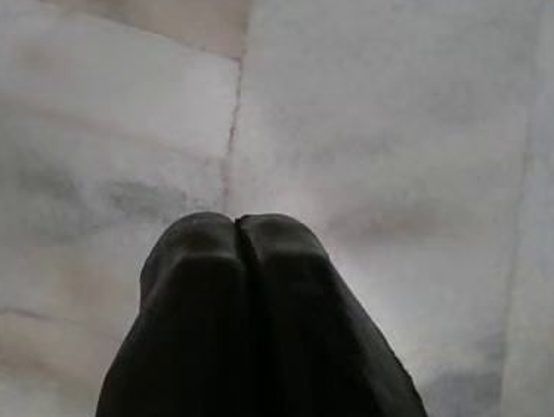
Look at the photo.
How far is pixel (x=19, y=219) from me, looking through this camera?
24.6 in

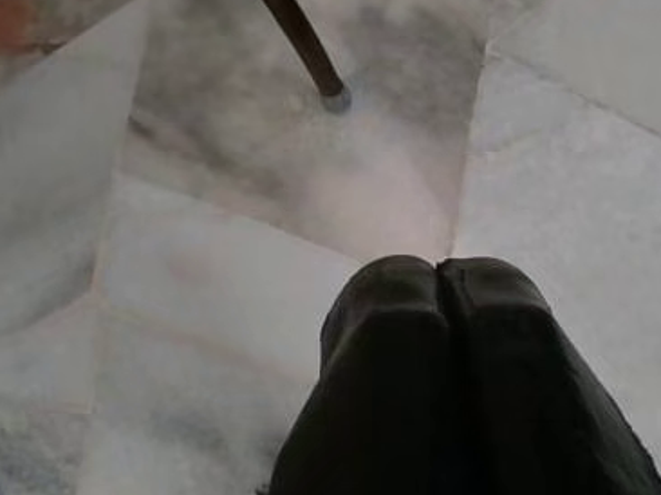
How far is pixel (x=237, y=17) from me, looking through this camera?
26.6 in

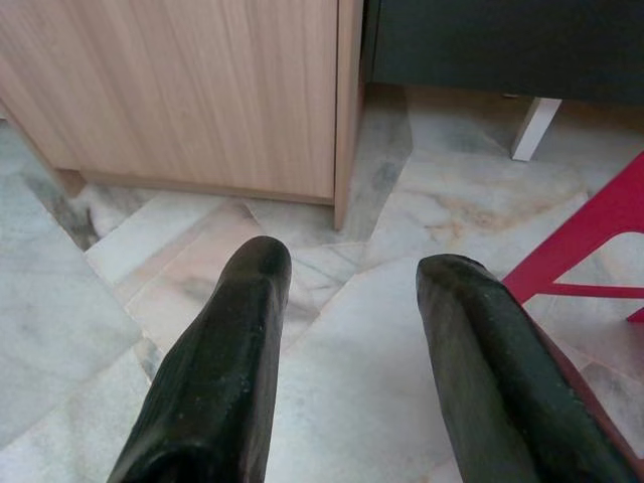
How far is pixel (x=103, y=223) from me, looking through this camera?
31.4 in

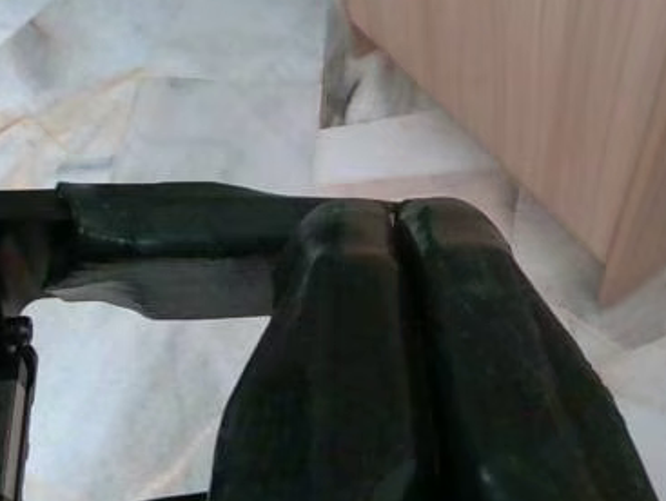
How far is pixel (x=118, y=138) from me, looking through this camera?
46.2 in

